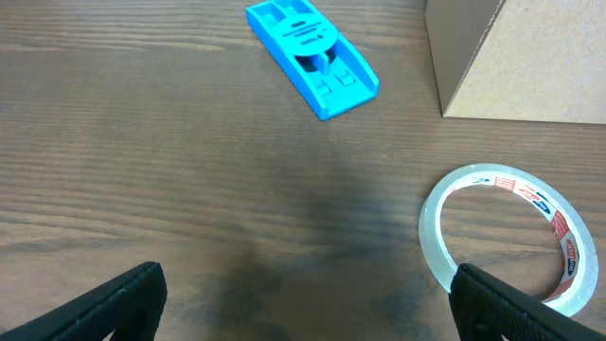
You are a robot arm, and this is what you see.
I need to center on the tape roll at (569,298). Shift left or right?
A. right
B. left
A
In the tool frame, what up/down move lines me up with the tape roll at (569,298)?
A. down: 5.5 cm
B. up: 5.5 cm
A
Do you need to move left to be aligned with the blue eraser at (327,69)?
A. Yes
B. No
B
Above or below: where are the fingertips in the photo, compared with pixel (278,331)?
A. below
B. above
B
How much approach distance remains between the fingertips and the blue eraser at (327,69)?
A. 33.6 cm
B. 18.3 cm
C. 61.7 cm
B
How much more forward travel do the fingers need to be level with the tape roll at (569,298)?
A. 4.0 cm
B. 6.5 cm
A
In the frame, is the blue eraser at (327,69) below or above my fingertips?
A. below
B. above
B
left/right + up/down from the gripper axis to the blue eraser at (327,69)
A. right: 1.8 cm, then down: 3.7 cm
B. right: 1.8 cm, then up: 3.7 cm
B
